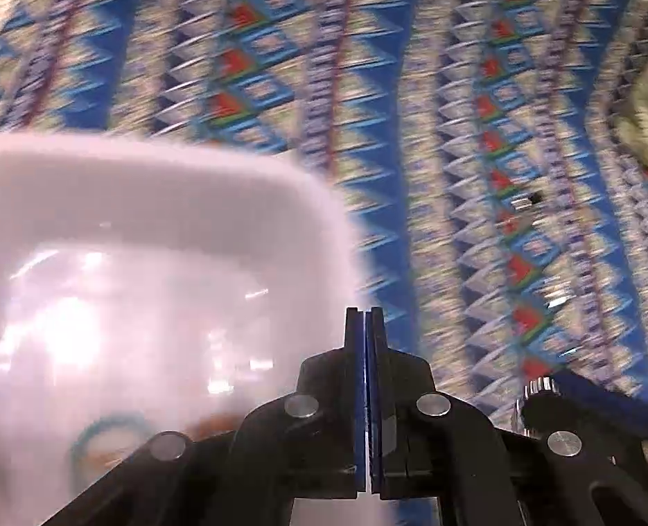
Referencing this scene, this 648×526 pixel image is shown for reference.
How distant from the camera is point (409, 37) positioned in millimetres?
291

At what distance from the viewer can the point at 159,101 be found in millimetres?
259

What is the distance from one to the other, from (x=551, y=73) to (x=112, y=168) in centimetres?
36.5

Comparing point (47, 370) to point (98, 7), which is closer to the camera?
point (47, 370)

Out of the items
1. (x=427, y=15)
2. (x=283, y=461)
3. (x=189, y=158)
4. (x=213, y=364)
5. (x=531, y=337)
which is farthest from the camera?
(x=427, y=15)

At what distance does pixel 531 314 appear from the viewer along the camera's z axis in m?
0.265

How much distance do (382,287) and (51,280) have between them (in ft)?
0.637

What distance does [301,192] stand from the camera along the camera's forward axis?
19.5 centimetres

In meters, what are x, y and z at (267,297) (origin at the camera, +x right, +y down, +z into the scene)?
(-0.031, 0.020, 0.237)

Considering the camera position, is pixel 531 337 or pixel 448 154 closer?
pixel 531 337

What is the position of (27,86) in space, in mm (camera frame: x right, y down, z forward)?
(-198, -107, 212)

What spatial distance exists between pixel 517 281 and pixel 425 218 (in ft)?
0.256

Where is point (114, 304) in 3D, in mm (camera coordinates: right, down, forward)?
(-114, 25, 213)

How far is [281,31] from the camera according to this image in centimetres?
27.4

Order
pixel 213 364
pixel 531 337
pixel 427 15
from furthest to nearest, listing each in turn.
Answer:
pixel 427 15 > pixel 531 337 > pixel 213 364

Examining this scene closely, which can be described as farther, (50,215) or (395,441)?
(50,215)

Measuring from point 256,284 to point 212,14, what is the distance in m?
0.191

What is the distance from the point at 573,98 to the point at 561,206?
0.427 feet

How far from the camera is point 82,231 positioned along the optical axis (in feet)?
0.678

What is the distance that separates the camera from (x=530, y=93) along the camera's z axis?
331 mm

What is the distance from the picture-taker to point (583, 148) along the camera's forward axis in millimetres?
337

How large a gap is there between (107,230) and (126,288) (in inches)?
1.31

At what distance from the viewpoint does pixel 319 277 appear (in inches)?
7.60
